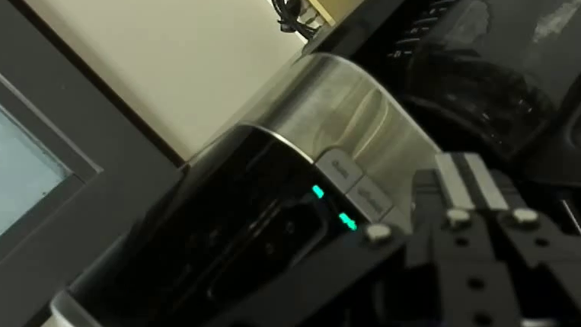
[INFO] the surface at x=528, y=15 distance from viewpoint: 0.29 m
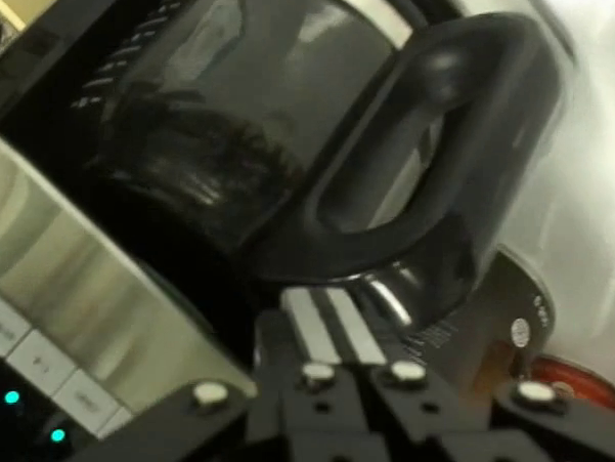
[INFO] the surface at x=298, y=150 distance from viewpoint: 0.28 m
